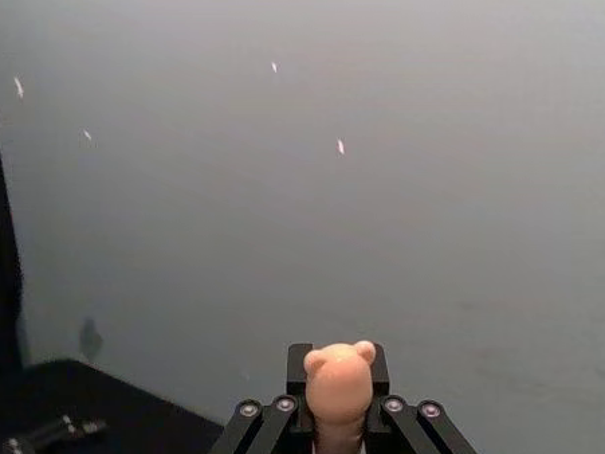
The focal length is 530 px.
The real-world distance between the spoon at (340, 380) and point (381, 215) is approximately 38.4 centimeters.
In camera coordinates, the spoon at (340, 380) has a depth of 13.3 centimeters.
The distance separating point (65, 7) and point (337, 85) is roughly 48.1 centimeters.
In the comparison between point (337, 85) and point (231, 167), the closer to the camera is point (337, 85).
